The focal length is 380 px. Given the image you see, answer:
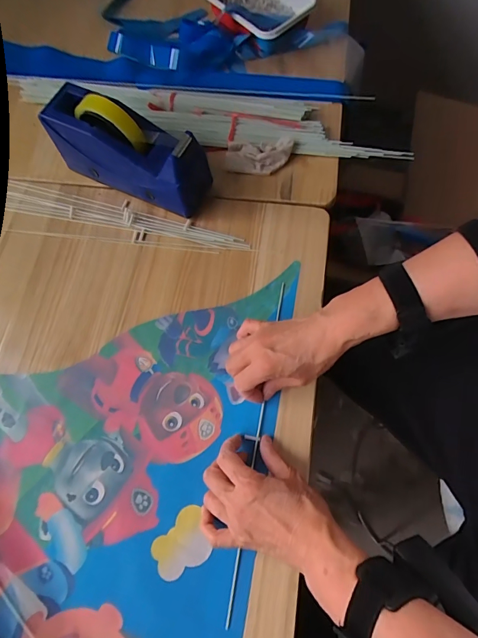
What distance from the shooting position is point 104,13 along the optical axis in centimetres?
67.6

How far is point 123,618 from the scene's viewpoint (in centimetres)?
37.0

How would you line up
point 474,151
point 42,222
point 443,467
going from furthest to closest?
point 474,151 > point 42,222 > point 443,467

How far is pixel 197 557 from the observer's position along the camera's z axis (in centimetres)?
38.1

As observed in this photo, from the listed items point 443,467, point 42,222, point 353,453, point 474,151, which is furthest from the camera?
point 474,151

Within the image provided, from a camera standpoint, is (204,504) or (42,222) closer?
(204,504)

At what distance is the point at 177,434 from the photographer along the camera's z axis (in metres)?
0.424

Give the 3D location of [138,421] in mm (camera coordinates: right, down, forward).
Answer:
(-113, 116, 432)

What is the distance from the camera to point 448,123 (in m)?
0.935

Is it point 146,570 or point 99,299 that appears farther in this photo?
point 99,299

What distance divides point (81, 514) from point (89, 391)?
0.129m

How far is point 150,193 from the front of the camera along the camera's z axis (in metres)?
0.497

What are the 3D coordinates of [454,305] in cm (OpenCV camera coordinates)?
(17.7, -1.1, 31.5)

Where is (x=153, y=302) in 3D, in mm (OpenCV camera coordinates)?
(-110, -22, 493)

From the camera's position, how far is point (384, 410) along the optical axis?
48.0 cm

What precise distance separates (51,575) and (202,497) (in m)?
0.167

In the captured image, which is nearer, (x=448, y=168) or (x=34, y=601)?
(x=34, y=601)

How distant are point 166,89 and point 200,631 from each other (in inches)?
27.03

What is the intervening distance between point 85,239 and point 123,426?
252mm

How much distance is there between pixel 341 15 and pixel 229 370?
3.737ft

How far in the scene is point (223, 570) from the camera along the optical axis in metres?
0.376

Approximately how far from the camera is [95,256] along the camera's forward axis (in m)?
0.505

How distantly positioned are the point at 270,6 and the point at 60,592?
0.877 metres
